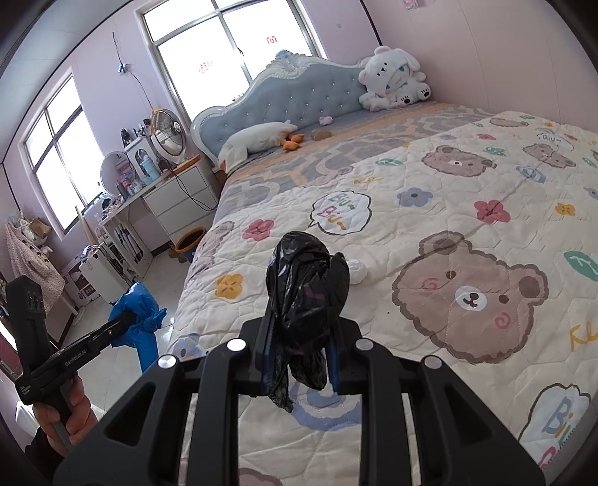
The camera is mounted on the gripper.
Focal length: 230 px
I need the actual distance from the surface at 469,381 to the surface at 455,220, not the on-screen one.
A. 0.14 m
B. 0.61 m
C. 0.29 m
C. 0.29 m
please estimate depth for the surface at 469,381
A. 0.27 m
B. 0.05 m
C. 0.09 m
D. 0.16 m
D. 0.16 m
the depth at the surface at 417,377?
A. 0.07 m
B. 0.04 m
A. 0.07 m
